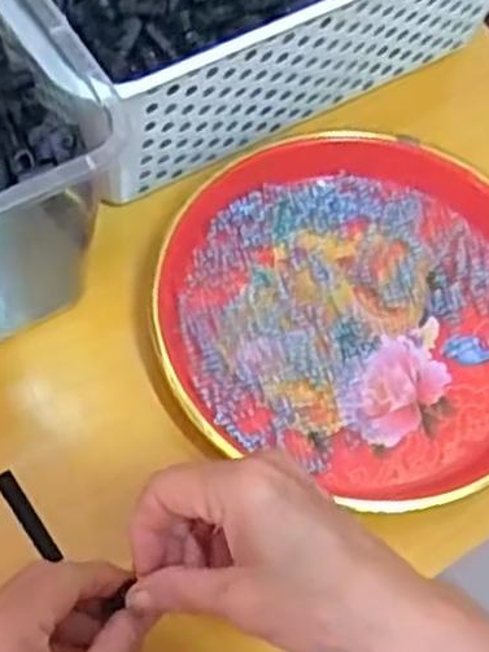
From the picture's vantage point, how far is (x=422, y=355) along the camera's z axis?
1.610 feet

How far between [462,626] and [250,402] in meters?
0.179

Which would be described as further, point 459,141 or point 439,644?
point 459,141

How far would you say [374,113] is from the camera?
626mm

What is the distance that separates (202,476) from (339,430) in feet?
0.469

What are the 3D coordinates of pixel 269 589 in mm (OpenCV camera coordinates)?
(9, 98, 321)

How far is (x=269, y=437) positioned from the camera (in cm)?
45.7

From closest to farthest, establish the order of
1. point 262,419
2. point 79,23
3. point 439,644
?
1. point 439,644
2. point 262,419
3. point 79,23

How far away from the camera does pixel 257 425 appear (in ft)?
1.505

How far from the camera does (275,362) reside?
47.7 centimetres

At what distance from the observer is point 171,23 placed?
504mm

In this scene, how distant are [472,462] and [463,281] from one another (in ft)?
0.352

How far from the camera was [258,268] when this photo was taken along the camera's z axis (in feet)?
1.651

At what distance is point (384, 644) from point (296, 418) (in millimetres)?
168

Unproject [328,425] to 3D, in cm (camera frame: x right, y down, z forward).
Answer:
(4.4, 5.4, 46.4)

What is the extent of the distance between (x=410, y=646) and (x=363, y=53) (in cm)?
34.5

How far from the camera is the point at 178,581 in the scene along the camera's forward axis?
0.336 meters

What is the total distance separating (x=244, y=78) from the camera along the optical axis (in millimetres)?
475

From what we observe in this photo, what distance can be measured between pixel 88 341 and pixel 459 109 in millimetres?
306

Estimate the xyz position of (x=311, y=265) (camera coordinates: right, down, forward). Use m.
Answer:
(0.037, -0.033, 0.506)

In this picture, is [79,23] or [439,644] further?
[79,23]

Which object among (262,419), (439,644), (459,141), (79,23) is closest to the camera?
(439,644)

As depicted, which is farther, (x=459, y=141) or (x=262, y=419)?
(x=459, y=141)
